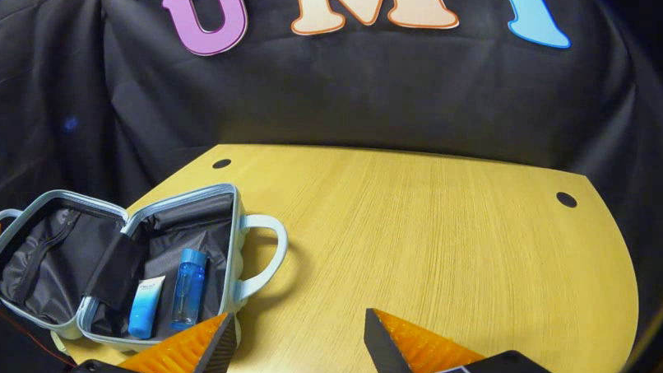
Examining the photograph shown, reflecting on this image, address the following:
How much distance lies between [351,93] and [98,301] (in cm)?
64.4

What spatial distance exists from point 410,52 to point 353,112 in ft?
0.693

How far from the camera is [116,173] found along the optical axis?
2.574ft

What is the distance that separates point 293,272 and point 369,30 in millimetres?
544

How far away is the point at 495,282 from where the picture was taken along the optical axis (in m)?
0.287

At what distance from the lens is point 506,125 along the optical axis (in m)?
0.508

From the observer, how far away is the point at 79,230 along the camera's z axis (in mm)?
298

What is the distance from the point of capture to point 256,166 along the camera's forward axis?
0.643 m

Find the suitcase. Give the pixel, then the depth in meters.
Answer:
(124,264), 0.291 meters

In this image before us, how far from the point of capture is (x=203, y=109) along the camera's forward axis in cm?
69.7

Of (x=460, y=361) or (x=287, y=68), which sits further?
(x=287, y=68)

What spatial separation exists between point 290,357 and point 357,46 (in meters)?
0.621

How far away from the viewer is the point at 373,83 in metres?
0.544

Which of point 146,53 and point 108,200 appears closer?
point 146,53

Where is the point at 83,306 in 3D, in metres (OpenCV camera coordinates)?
(-0.302, 0.163, 0.184)

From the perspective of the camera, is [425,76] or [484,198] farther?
[425,76]

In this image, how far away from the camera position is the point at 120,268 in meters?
0.280

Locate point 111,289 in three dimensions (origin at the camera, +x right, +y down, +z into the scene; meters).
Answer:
(-0.295, 0.153, 0.241)
